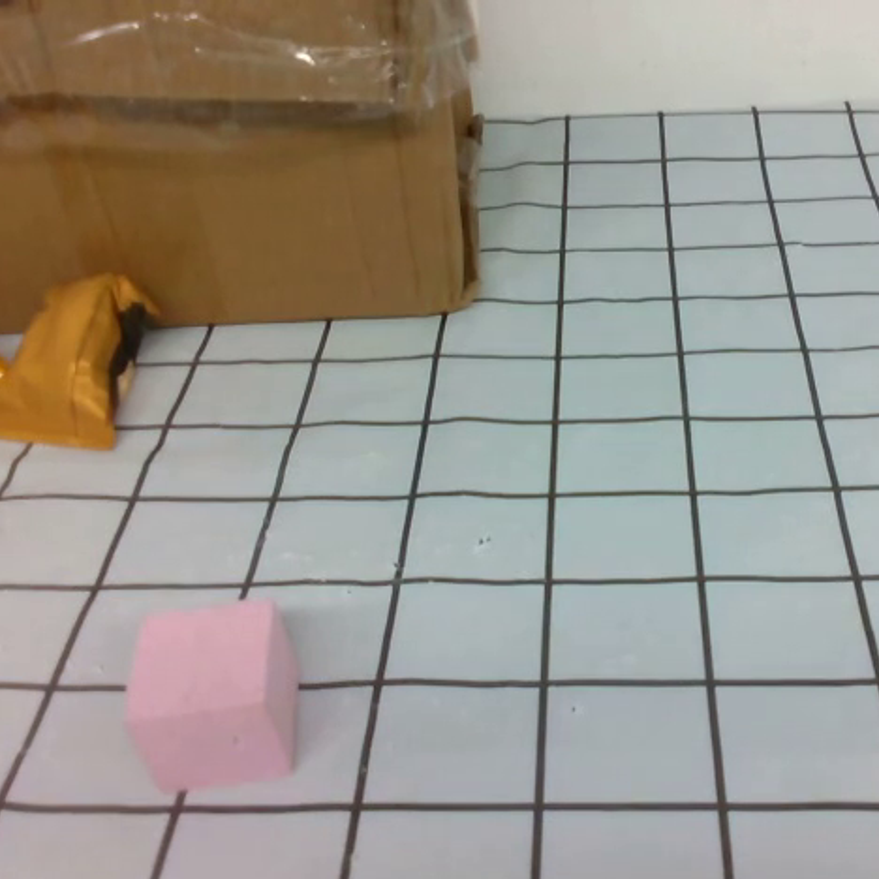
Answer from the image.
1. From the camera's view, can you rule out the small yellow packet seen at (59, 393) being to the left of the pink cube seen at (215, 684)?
no
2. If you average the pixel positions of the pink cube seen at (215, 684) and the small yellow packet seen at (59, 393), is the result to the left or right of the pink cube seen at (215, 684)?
left
